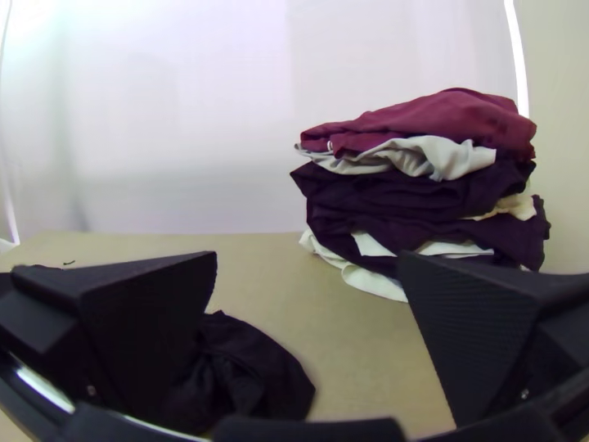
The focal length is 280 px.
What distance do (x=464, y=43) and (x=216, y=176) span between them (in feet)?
2.296

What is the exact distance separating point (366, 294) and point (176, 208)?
1.797 ft

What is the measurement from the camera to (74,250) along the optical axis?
53.8 centimetres

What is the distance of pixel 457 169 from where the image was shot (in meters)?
0.239

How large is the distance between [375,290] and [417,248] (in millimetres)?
81

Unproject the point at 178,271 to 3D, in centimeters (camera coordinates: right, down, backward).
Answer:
(-3.4, 1.6, -7.8)

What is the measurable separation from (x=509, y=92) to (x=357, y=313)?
2.217 ft

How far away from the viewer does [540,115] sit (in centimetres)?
48.4

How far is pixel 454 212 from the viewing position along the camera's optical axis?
25.0 cm

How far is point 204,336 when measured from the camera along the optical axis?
24.7 cm

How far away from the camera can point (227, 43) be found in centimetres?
54.8

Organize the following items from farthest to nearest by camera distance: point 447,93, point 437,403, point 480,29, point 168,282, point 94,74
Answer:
point 94,74, point 480,29, point 447,93, point 437,403, point 168,282

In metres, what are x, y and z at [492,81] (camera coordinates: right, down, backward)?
(0.495, -0.336, -0.509)

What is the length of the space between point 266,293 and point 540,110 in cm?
78.2

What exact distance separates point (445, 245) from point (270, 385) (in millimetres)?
219

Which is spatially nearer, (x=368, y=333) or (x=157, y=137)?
(x=368, y=333)

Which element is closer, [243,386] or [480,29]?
[243,386]

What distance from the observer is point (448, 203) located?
0.831 ft

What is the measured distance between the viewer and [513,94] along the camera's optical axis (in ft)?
1.674

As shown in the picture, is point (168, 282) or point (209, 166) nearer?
point (168, 282)

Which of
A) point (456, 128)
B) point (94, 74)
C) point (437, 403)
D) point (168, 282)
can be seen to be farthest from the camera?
point (94, 74)

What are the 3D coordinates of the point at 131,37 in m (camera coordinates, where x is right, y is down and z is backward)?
(-0.460, -0.478, -0.547)

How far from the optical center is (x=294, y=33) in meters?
0.530
